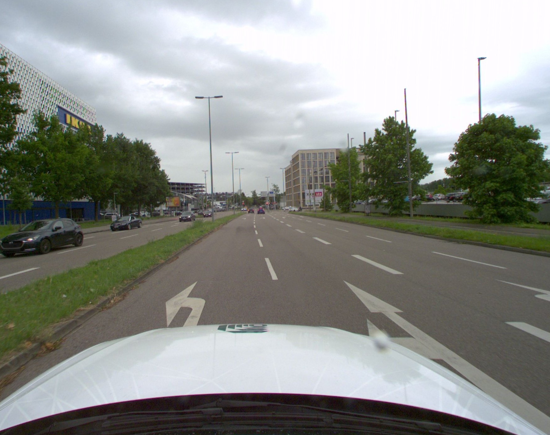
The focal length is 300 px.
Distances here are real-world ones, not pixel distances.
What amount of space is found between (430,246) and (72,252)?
13866 mm

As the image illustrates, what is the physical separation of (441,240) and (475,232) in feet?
4.63

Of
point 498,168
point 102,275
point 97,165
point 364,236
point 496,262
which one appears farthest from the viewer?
point 97,165

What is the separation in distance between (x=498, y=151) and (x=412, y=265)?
58.5 feet

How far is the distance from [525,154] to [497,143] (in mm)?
1496

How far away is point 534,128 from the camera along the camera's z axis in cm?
1893

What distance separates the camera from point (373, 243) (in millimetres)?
13020

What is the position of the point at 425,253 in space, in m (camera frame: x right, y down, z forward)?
(4.69, 1.13, 10.35)

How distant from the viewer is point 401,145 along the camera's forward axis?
106 ft

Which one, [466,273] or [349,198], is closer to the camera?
[466,273]

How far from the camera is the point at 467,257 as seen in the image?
32.0ft

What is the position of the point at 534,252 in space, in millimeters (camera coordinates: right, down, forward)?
(8156, 1072, 10828)

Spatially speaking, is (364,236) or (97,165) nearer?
(364,236)

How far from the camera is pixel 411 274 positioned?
7082mm

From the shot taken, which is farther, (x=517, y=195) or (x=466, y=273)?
(x=517, y=195)

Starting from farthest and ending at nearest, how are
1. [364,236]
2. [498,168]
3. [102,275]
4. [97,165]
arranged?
[97,165], [498,168], [364,236], [102,275]

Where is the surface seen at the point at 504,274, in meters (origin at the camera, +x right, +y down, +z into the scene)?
(4.93, 1.22, 7.34)

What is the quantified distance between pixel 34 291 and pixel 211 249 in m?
6.55

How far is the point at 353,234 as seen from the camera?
17008mm

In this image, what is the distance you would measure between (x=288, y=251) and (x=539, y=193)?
17.0m

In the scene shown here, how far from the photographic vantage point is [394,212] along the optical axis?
32.8m

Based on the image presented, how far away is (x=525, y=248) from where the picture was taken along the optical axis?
440 inches

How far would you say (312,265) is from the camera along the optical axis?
800 centimetres
